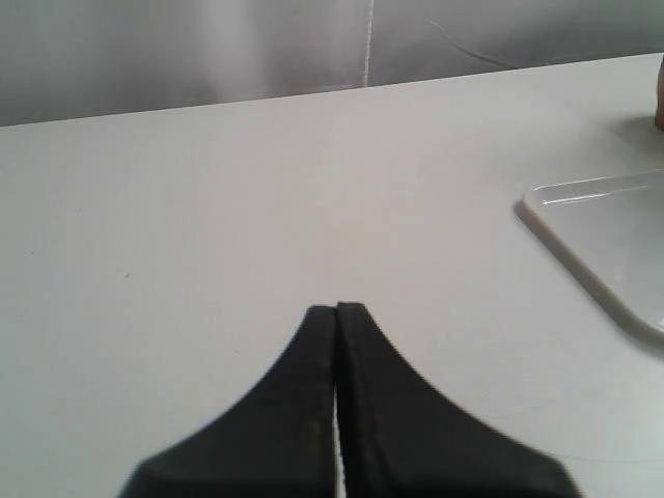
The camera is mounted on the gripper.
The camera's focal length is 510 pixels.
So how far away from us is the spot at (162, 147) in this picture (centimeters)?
~57.2 cm
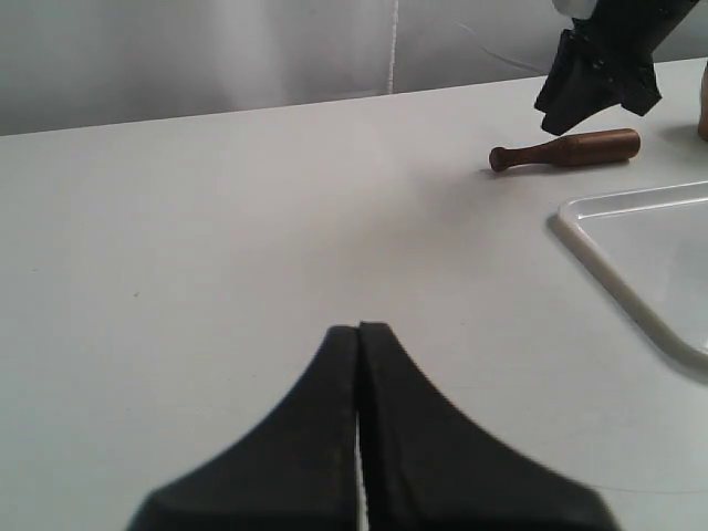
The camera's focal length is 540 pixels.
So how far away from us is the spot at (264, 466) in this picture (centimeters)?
~6.3 cm
